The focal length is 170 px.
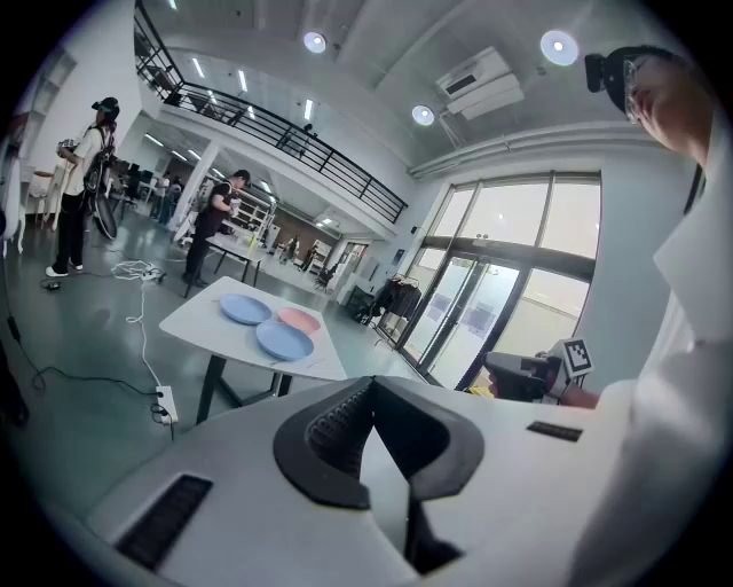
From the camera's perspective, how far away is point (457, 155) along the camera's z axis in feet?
10.808

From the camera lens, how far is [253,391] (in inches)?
41.38

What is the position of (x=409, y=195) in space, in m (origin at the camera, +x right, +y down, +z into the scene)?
(1.308, -3.124, 5.107)

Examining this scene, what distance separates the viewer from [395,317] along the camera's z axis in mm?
4298

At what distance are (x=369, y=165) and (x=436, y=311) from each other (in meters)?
4.372

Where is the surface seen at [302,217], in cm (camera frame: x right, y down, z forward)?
(-249.8, -284.2, 604.9)

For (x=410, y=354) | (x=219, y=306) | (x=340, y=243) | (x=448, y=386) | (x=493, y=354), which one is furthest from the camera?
(x=340, y=243)

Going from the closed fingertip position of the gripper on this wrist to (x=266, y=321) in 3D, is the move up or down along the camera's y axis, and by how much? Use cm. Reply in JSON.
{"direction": "down", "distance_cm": 7.8}

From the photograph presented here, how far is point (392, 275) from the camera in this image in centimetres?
438.0

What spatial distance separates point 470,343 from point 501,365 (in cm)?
276.7

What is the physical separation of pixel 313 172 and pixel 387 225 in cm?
243.8

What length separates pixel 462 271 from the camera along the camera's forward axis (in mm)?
3144

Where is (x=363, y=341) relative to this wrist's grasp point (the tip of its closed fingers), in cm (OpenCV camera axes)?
(-11.2, 92.4, 327.0)

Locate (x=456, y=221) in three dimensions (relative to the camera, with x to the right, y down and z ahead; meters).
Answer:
(2.120, -1.706, 3.783)

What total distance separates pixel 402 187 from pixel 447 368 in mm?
5147

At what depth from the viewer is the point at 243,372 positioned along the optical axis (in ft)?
3.797

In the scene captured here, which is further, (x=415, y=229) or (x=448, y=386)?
(x=415, y=229)

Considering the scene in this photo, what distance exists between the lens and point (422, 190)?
4.752 metres

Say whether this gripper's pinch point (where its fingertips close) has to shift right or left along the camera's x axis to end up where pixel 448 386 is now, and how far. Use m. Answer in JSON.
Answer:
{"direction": "right", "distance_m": 1.289}

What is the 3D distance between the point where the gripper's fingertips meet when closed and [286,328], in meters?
0.770

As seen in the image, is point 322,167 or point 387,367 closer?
point 387,367

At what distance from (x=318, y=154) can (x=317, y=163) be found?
32.2cm

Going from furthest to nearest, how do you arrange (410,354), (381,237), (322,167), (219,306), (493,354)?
(381,237), (322,167), (410,354), (219,306), (493,354)

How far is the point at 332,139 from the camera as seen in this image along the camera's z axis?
12.387 ft

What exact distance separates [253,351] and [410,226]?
4761 millimetres

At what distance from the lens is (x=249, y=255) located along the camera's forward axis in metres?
1.801

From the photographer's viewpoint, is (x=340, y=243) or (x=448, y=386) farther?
(x=340, y=243)
